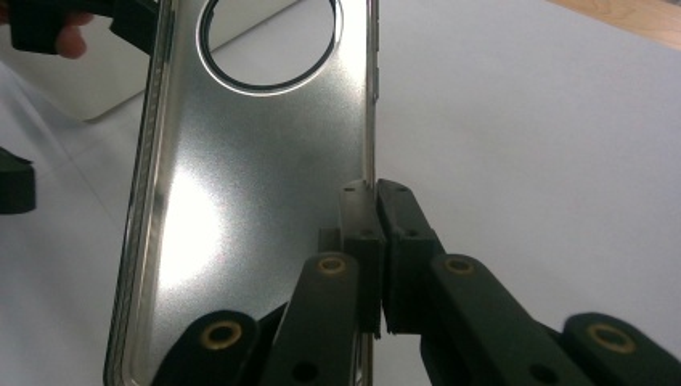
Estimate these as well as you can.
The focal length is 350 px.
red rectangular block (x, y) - not in this picture
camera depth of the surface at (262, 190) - 99 mm
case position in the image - (257, 193)
